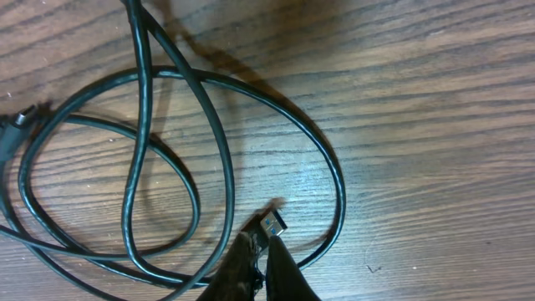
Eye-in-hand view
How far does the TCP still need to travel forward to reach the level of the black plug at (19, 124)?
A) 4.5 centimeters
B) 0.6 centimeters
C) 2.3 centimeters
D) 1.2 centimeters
A)
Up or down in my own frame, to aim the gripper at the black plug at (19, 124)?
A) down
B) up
B)
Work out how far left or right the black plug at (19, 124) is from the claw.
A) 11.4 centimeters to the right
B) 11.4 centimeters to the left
B)
